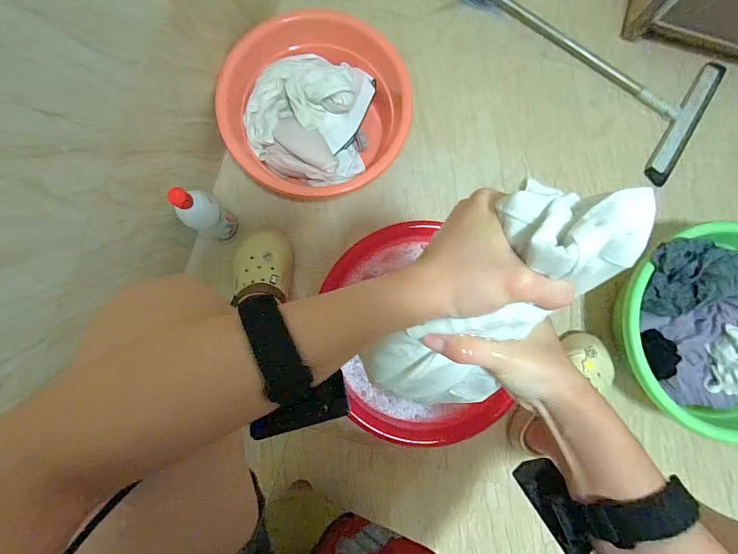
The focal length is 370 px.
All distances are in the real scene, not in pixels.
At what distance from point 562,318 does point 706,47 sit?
2.125 feet

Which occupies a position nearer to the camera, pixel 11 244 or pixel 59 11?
pixel 59 11

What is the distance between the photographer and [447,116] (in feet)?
2.59

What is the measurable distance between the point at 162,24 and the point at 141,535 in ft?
1.92

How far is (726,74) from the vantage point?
779mm

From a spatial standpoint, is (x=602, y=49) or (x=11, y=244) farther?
(x=602, y=49)

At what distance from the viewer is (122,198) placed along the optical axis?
1.665 feet

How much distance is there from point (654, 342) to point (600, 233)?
605 mm

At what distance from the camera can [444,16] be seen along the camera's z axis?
79.7 cm

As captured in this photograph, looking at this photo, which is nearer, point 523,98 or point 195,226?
point 195,226

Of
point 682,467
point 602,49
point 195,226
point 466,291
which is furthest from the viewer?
point 602,49

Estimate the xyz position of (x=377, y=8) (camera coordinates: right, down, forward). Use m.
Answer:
(0.018, -0.571, 0.789)

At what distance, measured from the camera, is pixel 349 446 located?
733 mm

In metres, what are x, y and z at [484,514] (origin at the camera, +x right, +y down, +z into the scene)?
(0.220, 0.454, 0.709)

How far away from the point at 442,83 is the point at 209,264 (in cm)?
62.1

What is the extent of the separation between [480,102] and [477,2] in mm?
219

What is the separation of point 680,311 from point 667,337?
0.05 meters

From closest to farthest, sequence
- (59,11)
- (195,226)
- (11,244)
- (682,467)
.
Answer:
(59,11) < (11,244) < (195,226) < (682,467)

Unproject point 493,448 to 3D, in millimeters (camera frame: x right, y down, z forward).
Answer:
(240, 331, 718)

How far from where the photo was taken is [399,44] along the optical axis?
0.79m

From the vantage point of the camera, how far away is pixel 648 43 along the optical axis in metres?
0.80

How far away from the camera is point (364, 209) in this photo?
2.494ft

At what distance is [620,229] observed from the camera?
0.637 feet
